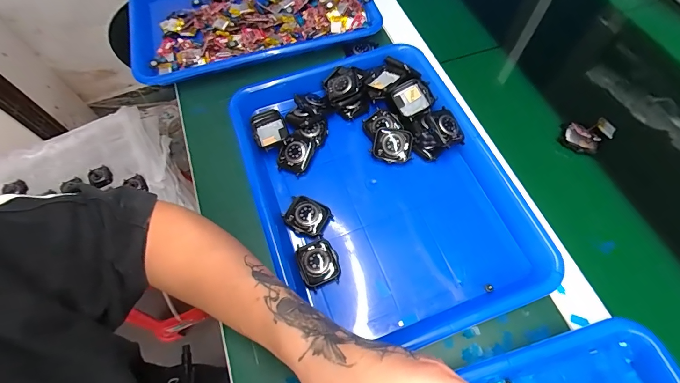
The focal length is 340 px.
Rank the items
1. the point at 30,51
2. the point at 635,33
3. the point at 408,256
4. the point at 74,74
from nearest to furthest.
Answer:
the point at 408,256 → the point at 635,33 → the point at 30,51 → the point at 74,74

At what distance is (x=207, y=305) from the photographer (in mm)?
279

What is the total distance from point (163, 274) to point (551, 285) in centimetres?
33.6

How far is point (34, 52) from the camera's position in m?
1.063

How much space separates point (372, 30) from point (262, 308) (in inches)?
14.94

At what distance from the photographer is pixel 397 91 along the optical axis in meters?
0.398

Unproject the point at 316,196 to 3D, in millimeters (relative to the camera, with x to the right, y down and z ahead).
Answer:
(-26, 6, 376)

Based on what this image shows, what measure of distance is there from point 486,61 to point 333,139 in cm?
65.1

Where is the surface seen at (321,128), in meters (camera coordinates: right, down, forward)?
(-0.021, -0.074, 0.403)

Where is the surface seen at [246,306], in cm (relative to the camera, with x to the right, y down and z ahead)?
(-6.8, 8.3, 24.9)

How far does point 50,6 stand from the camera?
1015mm

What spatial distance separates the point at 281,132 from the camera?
1.298 ft

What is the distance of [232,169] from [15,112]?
0.832m

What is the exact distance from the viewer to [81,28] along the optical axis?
1.073m

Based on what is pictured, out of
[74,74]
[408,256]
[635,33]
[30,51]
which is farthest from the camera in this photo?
[74,74]

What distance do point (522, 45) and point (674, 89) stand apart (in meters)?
0.343

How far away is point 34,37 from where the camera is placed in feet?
3.424

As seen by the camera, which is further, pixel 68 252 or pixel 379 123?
pixel 379 123

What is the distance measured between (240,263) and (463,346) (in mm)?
210

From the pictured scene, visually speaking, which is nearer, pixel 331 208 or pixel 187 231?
pixel 187 231

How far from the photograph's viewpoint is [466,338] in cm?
31.2

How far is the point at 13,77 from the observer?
0.954 m

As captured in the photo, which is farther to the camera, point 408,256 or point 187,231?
point 408,256
